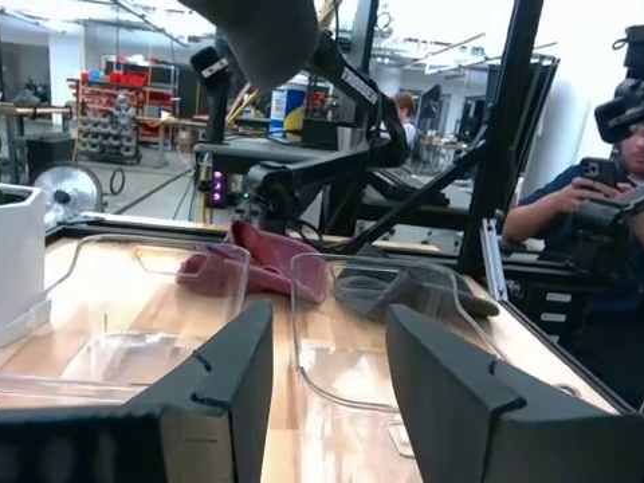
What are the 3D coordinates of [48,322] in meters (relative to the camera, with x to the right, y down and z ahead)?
(-0.304, 0.090, 0.461)

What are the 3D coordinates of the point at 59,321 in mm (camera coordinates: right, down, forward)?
(-295, 90, 467)

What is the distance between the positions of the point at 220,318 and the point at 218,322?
1.0 centimetres

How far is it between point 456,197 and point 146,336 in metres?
0.678

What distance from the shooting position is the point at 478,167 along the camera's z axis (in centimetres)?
79.7

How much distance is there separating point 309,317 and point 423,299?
0.555 ft

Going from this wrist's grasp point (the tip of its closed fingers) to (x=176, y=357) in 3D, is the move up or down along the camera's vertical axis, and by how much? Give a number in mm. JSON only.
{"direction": "down", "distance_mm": 98}

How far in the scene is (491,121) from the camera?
77.2cm

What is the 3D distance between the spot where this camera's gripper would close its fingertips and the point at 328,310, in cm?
48.5

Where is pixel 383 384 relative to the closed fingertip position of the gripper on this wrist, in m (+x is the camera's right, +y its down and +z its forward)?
(0.059, 0.129, 0.346)

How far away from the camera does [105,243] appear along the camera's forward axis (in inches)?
26.47

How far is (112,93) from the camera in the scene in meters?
3.874

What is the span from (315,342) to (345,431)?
14.3 cm

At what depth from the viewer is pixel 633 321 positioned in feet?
4.155

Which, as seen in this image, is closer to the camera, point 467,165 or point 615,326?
point 467,165

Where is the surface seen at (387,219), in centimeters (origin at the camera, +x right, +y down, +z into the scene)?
(12.1, -4.2, 83.0)

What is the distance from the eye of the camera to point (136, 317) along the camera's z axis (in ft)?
1.610

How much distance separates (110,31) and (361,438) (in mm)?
4663

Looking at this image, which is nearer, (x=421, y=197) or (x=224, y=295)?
(x=224, y=295)

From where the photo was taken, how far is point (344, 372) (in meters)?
0.468

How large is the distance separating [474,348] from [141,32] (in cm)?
473.1

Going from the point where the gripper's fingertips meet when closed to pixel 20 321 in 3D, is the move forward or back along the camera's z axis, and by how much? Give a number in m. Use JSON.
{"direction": "forward", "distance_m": 0.313}

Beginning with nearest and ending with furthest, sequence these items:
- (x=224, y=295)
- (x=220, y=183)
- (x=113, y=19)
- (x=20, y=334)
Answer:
(x=20, y=334)
(x=224, y=295)
(x=220, y=183)
(x=113, y=19)

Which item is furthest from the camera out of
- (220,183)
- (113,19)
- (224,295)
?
(113,19)

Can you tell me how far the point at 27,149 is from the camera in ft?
9.710

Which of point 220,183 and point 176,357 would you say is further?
point 220,183

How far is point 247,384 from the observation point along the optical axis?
7.1 cm
